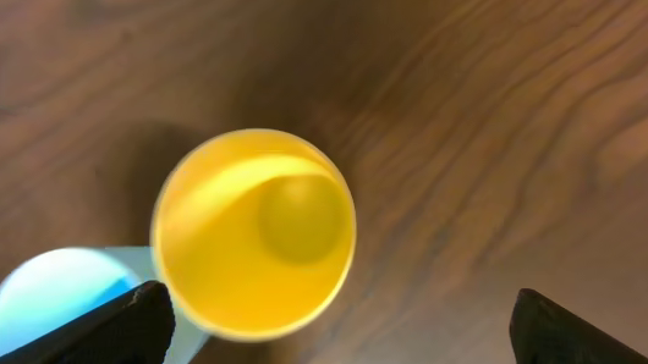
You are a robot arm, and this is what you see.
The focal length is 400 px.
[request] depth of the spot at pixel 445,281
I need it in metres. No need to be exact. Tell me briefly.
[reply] Approximately 0.21 m.
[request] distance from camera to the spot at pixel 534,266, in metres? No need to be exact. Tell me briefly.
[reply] About 0.21 m.
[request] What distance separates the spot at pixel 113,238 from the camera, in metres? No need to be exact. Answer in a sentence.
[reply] It's about 0.25 m away.
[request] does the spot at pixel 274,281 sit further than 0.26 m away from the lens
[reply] Nope
